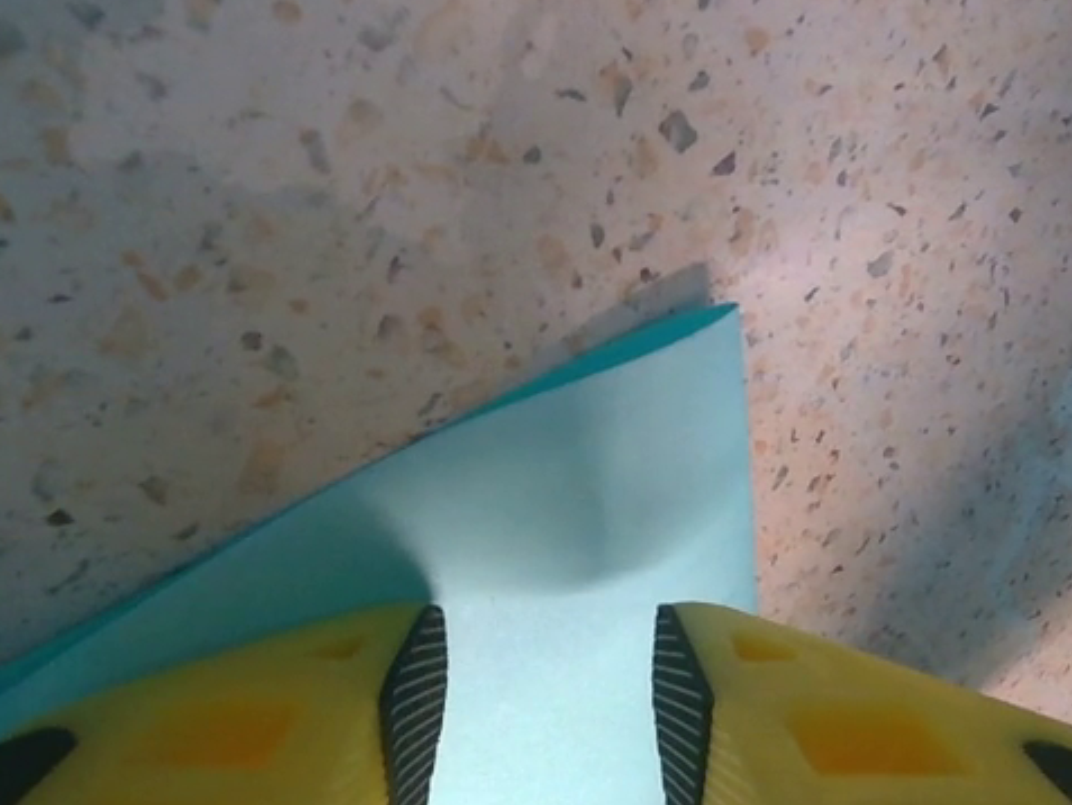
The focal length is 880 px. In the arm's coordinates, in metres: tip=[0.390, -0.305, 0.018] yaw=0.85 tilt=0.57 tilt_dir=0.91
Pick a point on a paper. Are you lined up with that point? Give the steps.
Paper: at (578, 500)
Spot straight below the gripper: (515, 604)
Error right in the picture ≈ 0.008 m
Error up in the picture ≈ 0.012 m
Picture right, in the arm's axes = (cos(yaw), sin(yaw)) = (cos(0.85), sin(0.85)) = (0.660, 0.751)
Picture up, in the arm's axes = (-sin(yaw), cos(yaw)) = (-0.751, 0.660)
Move = error right × picture right + error up × picture up = 0.008 × (0.660, 0.751) + 0.012 × (-0.751, 0.660) = (-0.004, 0.014) m
New position = tip + move = (0.390, -0.305) + (-0.004, 0.014) = (0.386, -0.291) m
Distance to move = √((-0.004)² + 0.014²) = 0.015 m
Lined up (within 0.02 m)? 0.015 < 0.02, so yes
